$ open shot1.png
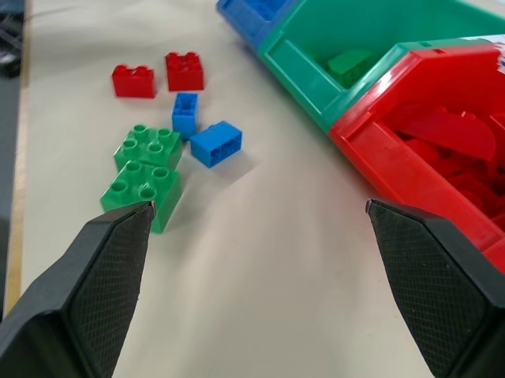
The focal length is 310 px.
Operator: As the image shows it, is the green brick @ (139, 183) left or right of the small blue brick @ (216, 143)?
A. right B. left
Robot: B
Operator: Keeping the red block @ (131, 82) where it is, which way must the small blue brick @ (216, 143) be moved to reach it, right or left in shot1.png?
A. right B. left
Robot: B
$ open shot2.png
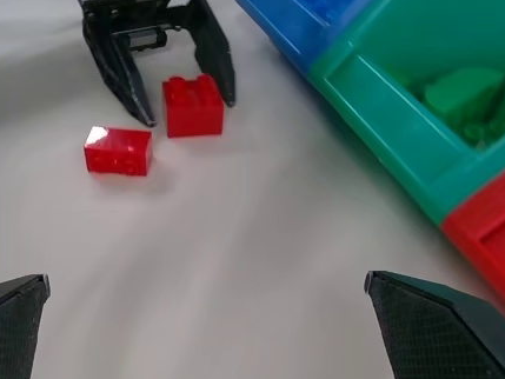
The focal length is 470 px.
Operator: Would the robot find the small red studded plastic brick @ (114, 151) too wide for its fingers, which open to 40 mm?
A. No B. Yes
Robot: A
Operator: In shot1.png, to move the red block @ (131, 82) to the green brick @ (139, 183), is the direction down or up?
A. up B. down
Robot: B
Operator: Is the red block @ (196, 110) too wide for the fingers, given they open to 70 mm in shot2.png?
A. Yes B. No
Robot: B
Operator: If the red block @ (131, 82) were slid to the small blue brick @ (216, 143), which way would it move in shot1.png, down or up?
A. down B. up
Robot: A
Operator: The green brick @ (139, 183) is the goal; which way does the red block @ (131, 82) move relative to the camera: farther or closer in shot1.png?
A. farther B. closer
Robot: B
